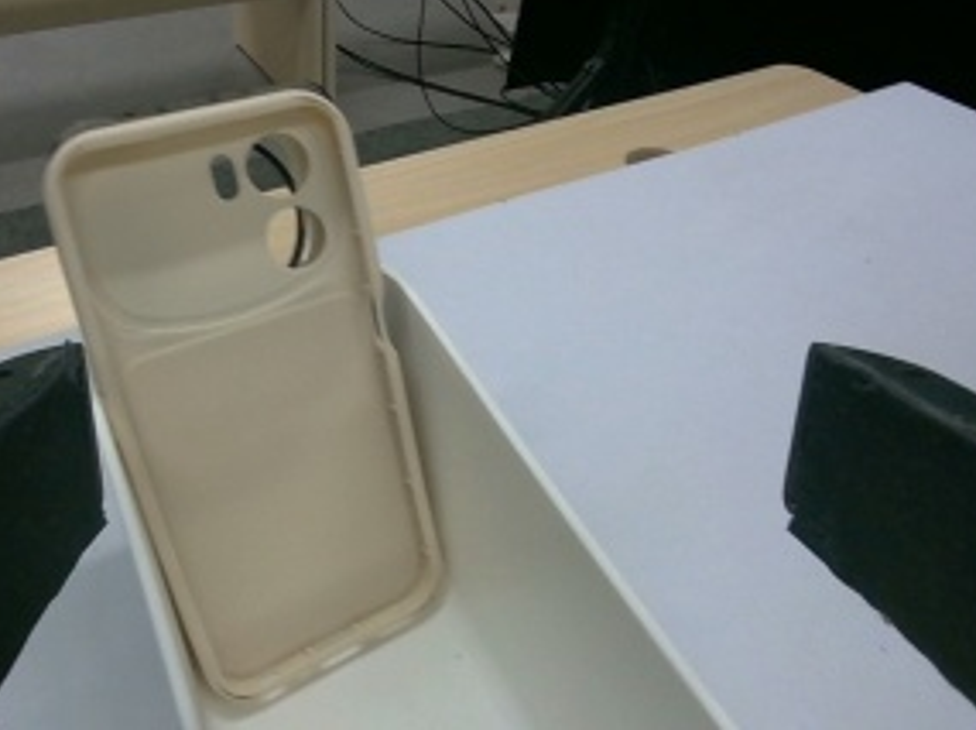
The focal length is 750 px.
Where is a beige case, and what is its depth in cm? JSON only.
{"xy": [203, 200], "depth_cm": 20.3}
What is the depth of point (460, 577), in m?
0.239
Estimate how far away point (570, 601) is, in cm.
17.7
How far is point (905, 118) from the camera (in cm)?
54.4
